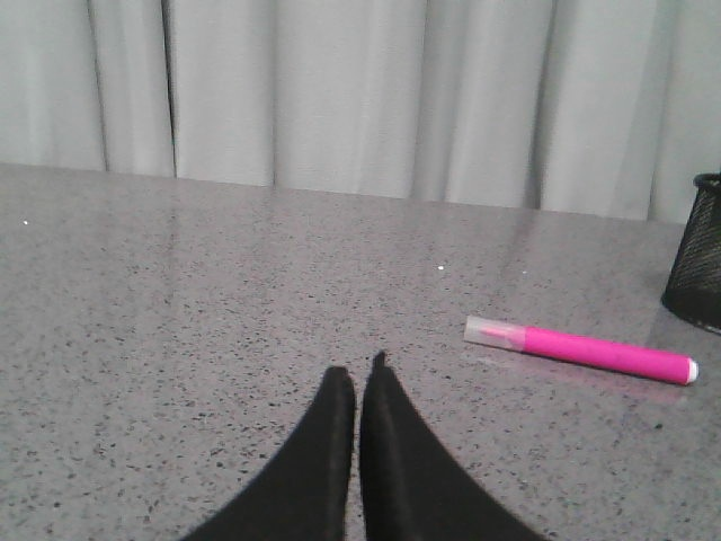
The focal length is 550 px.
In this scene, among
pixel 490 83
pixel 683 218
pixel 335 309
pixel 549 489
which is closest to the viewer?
pixel 549 489

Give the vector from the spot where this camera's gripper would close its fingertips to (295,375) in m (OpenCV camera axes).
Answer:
(-0.034, 0.034, 0.173)

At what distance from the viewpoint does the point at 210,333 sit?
1.052ft

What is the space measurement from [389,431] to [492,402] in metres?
0.218

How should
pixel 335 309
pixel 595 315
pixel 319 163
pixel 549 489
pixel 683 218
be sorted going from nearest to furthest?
pixel 549 489, pixel 335 309, pixel 595 315, pixel 319 163, pixel 683 218

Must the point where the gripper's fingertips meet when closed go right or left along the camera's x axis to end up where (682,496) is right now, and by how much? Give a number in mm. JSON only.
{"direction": "right", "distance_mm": 138}

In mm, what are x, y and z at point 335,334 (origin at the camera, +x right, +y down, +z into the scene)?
(-16, 52, 335)

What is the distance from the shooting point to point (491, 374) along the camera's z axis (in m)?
0.313

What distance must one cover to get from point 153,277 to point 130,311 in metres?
0.049

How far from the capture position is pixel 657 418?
0.956 ft

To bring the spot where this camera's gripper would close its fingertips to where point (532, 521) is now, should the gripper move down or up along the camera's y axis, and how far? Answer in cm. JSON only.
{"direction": "down", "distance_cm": 7.4}

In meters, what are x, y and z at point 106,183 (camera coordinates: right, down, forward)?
(-0.261, -0.067, 0.574)

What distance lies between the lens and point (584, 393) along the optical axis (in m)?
0.305

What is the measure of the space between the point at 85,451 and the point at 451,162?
1.640 feet

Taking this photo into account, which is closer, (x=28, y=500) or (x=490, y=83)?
(x=28, y=500)

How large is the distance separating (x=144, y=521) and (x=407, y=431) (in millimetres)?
158

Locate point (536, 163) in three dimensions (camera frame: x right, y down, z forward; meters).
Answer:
(0.209, -0.100, 0.662)

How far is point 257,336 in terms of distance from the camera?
1.057 ft

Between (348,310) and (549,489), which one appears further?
(348,310)

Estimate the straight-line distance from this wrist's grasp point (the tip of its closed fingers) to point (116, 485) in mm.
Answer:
146

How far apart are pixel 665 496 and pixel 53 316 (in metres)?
0.326

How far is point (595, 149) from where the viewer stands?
0.635 meters

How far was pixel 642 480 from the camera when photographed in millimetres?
247

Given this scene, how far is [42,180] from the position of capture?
561 mm

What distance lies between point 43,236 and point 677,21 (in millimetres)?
678

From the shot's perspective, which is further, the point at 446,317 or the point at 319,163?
the point at 319,163

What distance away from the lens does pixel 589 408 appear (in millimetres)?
293
